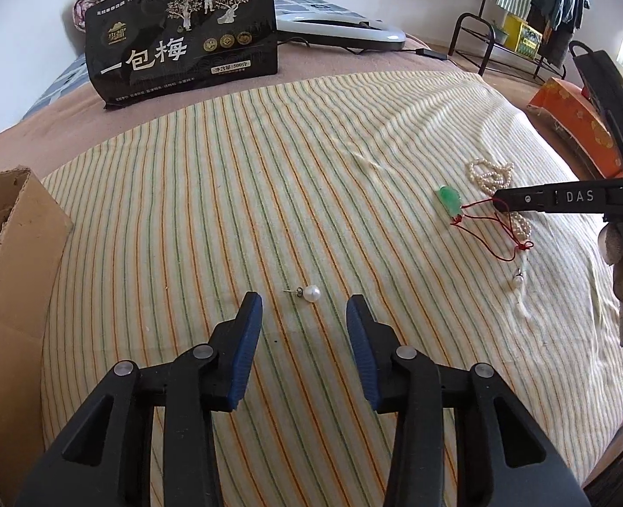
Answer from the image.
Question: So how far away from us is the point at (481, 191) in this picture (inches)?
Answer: The estimated depth of the point at (481, 191) from the camera is 7.5 in.

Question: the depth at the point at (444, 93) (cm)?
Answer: From where the picture was taken, the point at (444, 93) is about 26.4 cm away.

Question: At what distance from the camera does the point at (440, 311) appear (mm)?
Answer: The point at (440, 311) has a depth from the camera of 141 mm.

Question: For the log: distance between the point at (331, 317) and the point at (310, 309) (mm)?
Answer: Measured point to point, the point at (331, 317) and the point at (310, 309) are 12 mm apart.

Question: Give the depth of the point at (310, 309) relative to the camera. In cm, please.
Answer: From where the picture was taken, the point at (310, 309) is about 13.8 cm away.

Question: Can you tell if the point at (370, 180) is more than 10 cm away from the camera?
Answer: yes

